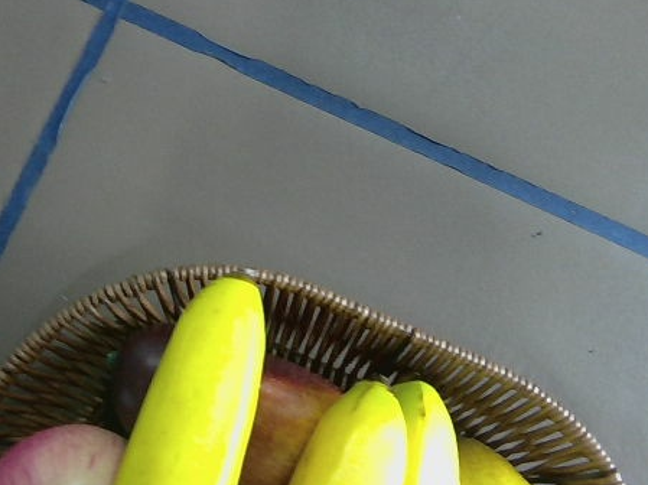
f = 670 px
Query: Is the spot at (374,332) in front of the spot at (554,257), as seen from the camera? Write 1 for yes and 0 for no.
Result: 1
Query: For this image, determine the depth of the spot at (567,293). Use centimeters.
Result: 34.4
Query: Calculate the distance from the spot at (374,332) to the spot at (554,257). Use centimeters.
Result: 11.3
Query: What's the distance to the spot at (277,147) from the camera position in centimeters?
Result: 33.6
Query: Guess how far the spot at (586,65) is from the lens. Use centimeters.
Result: 35.2
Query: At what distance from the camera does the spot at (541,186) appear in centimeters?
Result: 34.6
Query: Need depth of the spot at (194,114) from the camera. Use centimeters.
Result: 33.3
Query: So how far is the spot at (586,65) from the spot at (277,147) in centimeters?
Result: 16.3
